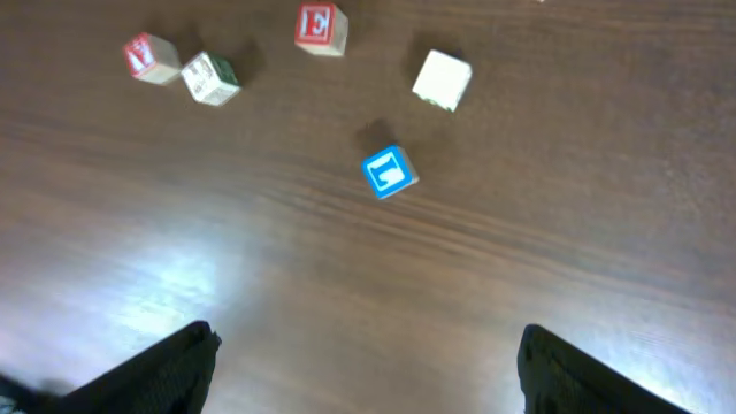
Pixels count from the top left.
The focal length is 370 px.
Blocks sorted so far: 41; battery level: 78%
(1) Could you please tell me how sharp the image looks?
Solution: Somewhat blurry and soft.
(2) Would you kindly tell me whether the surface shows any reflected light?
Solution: Yes, bright reflections are visible on the surface.
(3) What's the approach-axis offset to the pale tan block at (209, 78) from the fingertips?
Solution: 25.6 centimeters
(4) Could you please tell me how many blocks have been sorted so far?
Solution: 41 blocks
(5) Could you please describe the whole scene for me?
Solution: Several small blocks are scattered on a dark brown, wood-look surface, mostly toward the top of the view. Some have red, blue or green coloring, and one shows a plain white face. Two dark gripper fingers reach in from the bottom of the view.
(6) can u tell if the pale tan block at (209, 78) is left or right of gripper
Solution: Left
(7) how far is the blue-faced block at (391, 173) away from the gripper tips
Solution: 19.0 centimeters
